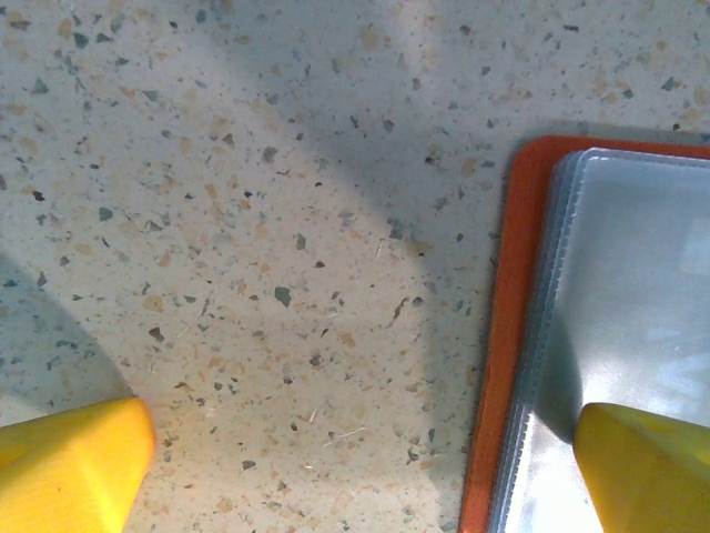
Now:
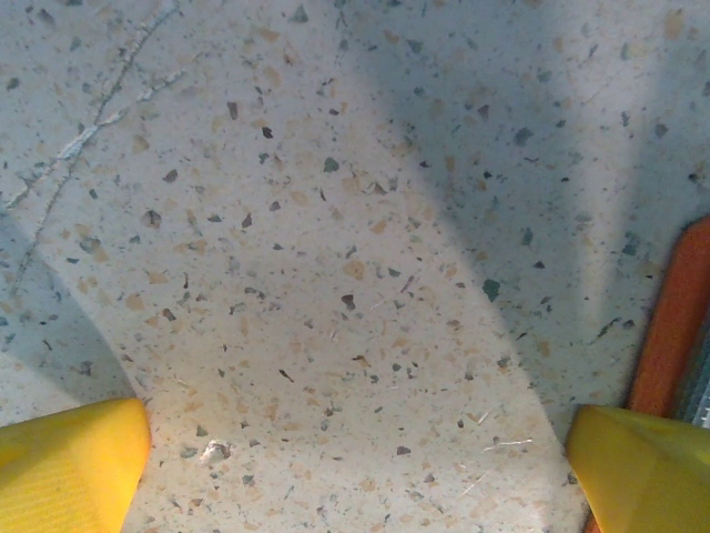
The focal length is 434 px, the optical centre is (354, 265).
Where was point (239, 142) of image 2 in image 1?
[14, 210]
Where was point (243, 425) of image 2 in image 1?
hidden
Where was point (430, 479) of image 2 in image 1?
[282, 486]
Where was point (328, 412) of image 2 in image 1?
[167, 443]
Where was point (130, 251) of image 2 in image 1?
out of view
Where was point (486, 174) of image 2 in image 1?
[247, 194]
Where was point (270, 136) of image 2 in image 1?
[41, 198]
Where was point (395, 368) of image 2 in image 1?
[217, 387]
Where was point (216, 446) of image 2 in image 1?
hidden
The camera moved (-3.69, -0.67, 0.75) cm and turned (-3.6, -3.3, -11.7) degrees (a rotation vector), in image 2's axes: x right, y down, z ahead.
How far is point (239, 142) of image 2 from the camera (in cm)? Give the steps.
Match in image 1: (14, 210)
Lens distortion: small
Without the rotation = (14, 210) rotated by (3.6, 3.3, 11.7) degrees = (68, 121)
Parallax in x = 68 - 239 = -171 px
Pixels from centre = 68 - 354 = -286 px
Depth = (focal length * move right - pixels from centre * move ahead) / parallax = (434 * (-3.69) - (-286) * 0.75) / (-171) = (-1601.46 - (-214.5)) / (-171) = -1386.96 / (-171) = 8.1 cm
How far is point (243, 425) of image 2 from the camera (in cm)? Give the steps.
Match in image 1: hidden, so can't triangulate
Depth: about 9.3 cm
